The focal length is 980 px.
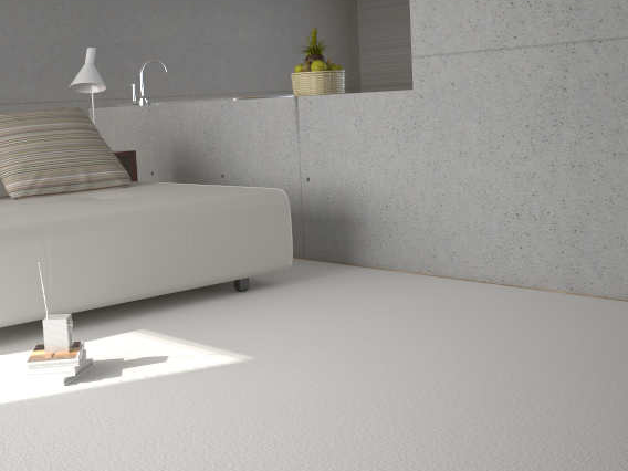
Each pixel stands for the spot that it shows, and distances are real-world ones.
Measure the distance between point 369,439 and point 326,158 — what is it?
3.18 metres

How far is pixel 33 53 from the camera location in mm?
8397

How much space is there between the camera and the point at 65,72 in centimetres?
862

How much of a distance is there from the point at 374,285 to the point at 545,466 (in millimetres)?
2582

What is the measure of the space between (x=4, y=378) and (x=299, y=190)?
2769 millimetres

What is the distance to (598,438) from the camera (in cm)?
281

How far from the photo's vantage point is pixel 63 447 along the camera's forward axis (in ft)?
9.52

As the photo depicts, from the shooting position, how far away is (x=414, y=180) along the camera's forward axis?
212 inches

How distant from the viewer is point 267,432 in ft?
9.71

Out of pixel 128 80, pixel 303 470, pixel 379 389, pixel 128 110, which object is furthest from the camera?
pixel 128 80

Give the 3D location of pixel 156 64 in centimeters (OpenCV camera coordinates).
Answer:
(-151, -164, 928)

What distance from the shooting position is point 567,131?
15.3 feet

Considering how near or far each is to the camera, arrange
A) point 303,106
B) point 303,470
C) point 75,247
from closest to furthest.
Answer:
point 303,470
point 75,247
point 303,106

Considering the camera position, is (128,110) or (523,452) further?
(128,110)

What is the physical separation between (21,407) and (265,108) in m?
3.30

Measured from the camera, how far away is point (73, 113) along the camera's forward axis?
5989 millimetres

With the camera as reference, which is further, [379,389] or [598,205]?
[598,205]

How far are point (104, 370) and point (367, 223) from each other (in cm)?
233

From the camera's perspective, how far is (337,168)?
581 cm

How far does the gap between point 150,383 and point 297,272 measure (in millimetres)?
2206

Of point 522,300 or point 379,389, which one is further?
point 522,300

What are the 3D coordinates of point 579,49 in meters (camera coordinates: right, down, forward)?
(1.22, -0.86, 4.55)

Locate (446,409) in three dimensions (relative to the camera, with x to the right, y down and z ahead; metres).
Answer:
(0.41, 0.55, 3.11)
